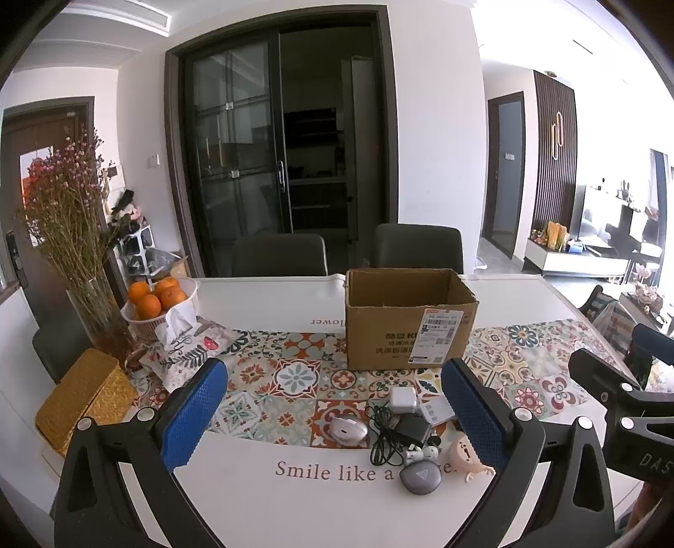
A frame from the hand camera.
<question>The surface at (x=273, y=368) and the surface at (x=442, y=82): which of them is farther from the lens?</question>
<answer>The surface at (x=442, y=82).</answer>
<question>Report the point-to-point distance between the surface at (x=246, y=465) and the surface at (x=251, y=267). Use cm. A rough figure will do.</question>
<answer>74 centimeters.</answer>
<question>whats closer to the camera the surface at (x=489, y=112) or the surface at (x=246, y=465)</question>
<answer>The surface at (x=246, y=465).</answer>
<question>How far does the surface at (x=251, y=267) lie from the point of view of this shot? Use cm. A rough figure will do.</question>
<answer>94 centimeters.</answer>
<question>Can you tell how far the surface at (x=244, y=408) is from the camera? Use cm. A rough figure will do.</question>
<answer>42 centimeters.</answer>
<question>What's the distance to the surface at (x=180, y=189) from the camera position? Use cm. A rough figure will do.</question>
<answer>156 centimeters.</answer>
